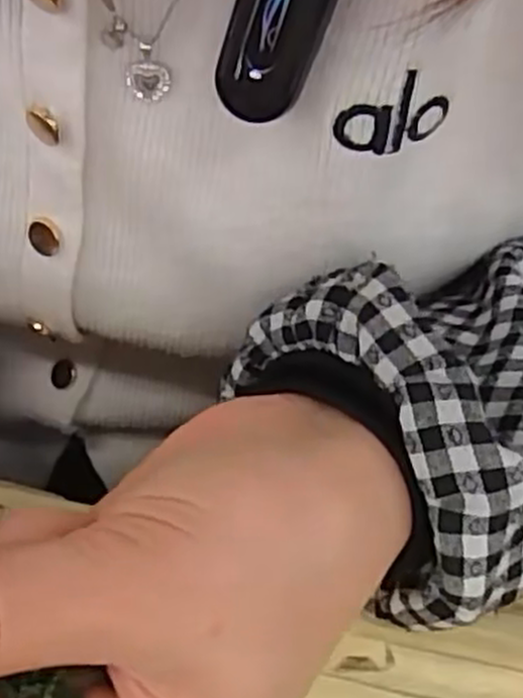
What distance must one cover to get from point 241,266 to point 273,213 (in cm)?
2.1

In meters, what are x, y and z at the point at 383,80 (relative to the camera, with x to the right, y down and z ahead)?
(0.027, -0.060, 0.180)

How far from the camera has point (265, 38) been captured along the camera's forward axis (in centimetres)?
17.2

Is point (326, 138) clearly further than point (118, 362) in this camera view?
No

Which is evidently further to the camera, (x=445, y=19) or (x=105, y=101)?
(x=105, y=101)

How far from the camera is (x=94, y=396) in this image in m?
0.296

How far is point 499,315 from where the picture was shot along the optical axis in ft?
0.713

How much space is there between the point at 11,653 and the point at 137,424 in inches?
6.41

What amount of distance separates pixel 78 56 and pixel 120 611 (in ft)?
0.419

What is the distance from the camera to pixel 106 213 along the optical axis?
0.736 ft

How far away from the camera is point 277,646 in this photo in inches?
6.08

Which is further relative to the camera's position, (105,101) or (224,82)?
(105,101)

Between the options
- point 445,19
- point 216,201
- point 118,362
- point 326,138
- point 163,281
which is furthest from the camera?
point 118,362

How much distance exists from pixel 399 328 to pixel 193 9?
0.088m

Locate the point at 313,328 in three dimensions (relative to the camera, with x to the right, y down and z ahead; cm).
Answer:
(1.3, -0.5, 20.0)

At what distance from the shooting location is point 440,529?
0.171 metres

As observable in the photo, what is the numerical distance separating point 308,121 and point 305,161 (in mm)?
10

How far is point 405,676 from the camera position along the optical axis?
0.205m

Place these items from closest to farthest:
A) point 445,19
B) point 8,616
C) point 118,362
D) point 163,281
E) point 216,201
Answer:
point 8,616 < point 445,19 < point 216,201 < point 163,281 < point 118,362

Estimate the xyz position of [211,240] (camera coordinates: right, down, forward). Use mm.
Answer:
(-14, -30, 221)

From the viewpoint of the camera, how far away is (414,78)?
181mm

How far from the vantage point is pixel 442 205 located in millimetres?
213

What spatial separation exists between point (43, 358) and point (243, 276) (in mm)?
106
